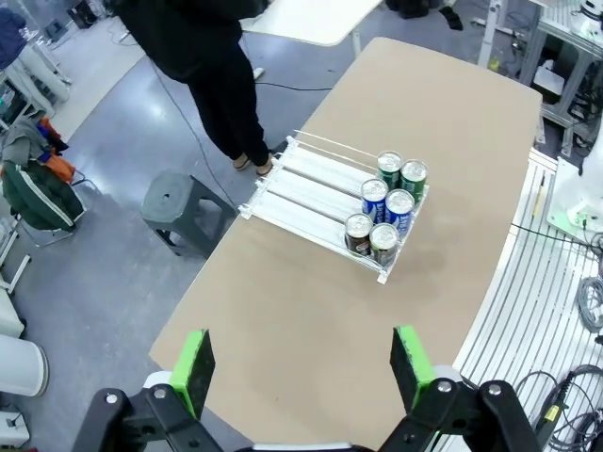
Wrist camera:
i need the depth for the spot at pixel (x=242, y=60)
(in metres)

1.26 m.

How much distance separates the camera from the spot at pixel (x=78, y=172), in metres?

2.34 m.

I'm wondering how far the spot at pixel (x=148, y=22) is from the spot at pixel (x=242, y=60). (in metres)

0.45 m.

Report the depth difference of the spot at pixel (x=306, y=69) with respect to the spot at pixel (x=148, y=22). (in metres)

1.39 m.

From the camera's viewpoint, is the spot at pixel (x=70, y=300) closer in than the spot at pixel (x=392, y=143)?

Nope.

Can you tell how far the spot at pixel (x=150, y=175) is from the camera, in metres?

2.17 m.

